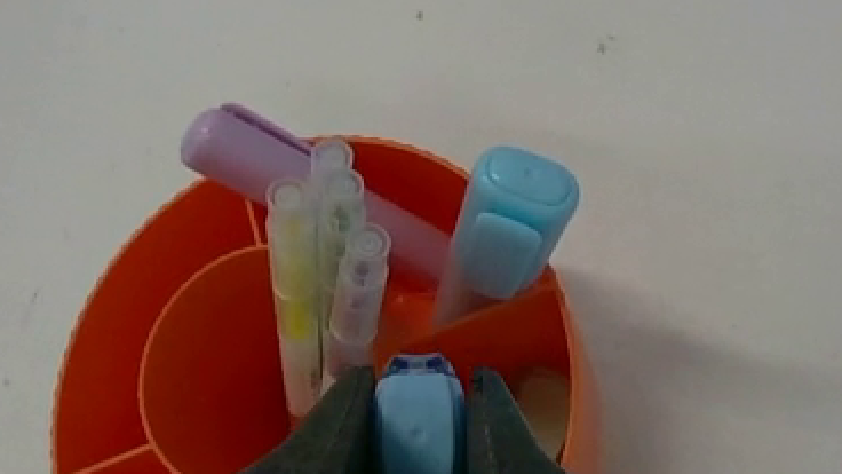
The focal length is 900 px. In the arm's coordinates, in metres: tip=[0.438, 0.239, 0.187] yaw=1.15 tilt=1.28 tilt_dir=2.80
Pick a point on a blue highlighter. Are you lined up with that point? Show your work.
Blue highlighter: pixel (520, 202)
Where the gripper would land, going straight down: (421, 393)
Error right in the image ≈ 0.012 m
Error up in the image ≈ 0.046 m
Image right, in the arm's axes = (cos(yaw), sin(yaw)) = (cos(1.15), sin(1.15)) = (0.408, 0.913)
Image up, in the arm's axes = (-sin(yaw), cos(yaw)) = (-0.913, 0.408)
Move = error right × image right + error up × image up = 0.012 × (0.408, 0.913) + 0.046 × (-0.913, 0.408) = (-0.037, 0.030) m
Goal = tip + move = (0.438, 0.239) + (-0.037, 0.030) = (0.401, 0.269) m
Distance to move = √((-0.037)² + 0.030²) = 0.048 m
Lined up (within 0.02 m)? 0.048 ≥ 0.02, so no
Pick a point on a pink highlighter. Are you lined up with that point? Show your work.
Pink highlighter: pixel (236, 147)
Where the gripper would land, going straight down: (421, 393)
Error right in the image ≈ -0.068 m
Error up in the image ≈ 0.083 m
Image right, in the arm's axes = (cos(yaw), sin(yaw)) = (cos(1.15), sin(1.15)) = (0.408, 0.913)
Image up, in the arm's axes = (-sin(yaw), cos(yaw)) = (-0.913, 0.408)
Move = error right × image right + error up × image up = -0.068 × (0.408, 0.913) + 0.083 × (-0.913, 0.408) = (-0.104, -0.028) m
Goal = tip + move = (0.438, 0.239) + (-0.104, -0.028) = (0.334, 0.211) m
Distance to move = √((-0.104)² + (-0.028)²) = 0.108 m
Lined up (within 0.02 m)? 0.108 ≥ 0.02, so no
